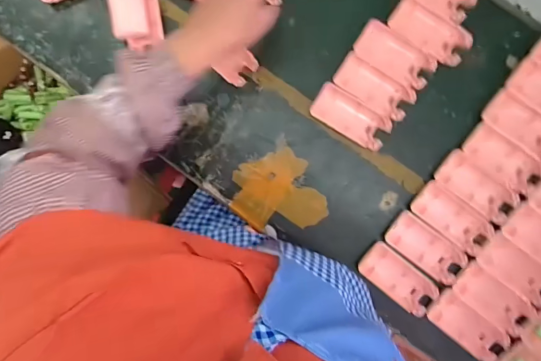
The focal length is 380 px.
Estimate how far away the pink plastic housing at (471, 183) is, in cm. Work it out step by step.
Endpoints: (443, 161), (509, 213)
Actual span ≈ 9.9 cm
Apparent span = sqrt((509 - 443)^2 + (213 - 161)^2) = 84 px
Depth = focal length * actual span / apparent span = 380 * 9.9 / 84 = 44.8 cm
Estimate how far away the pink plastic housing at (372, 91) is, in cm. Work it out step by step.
Endpoints: (338, 68), (404, 114)
Actual span ≈ 9.7 cm
Apparent span = sqrt((404 - 338)^2 + (114 - 68)^2) = 80 px
Depth = focal length * actual span / apparent span = 380 * 9.7 / 80 = 46.1 cm
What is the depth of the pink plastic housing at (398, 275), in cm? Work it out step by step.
Endpoints: (365, 253), (431, 306)
Actual span ≈ 10.2 cm
Apparent span = sqrt((431 - 365)^2 + (306 - 253)^2) = 85 px
Depth = focal length * actual span / apparent span = 380 * 10.2 / 85 = 45.6 cm
